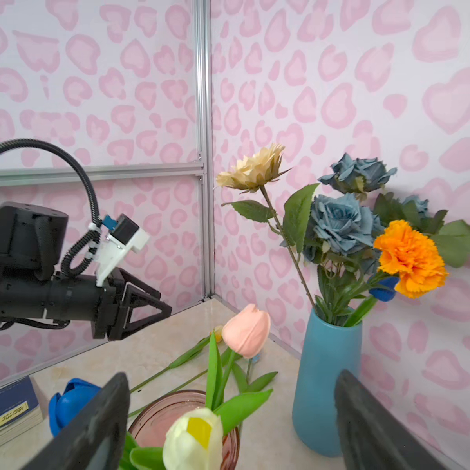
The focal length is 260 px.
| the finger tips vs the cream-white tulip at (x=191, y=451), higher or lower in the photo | Higher. |
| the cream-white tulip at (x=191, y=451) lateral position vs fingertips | Left by 17 mm. |
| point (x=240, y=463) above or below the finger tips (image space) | Below. |
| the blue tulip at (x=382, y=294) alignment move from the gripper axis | Right by 191 mm / down by 119 mm. |
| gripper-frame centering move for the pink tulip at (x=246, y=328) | Right by 16 mm / down by 83 mm. |
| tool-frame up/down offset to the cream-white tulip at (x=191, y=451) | Down by 52 mm. |
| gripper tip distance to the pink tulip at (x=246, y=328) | 138 mm. |
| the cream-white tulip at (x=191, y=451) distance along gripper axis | 6 mm. |
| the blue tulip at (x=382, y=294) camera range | 325 mm. |
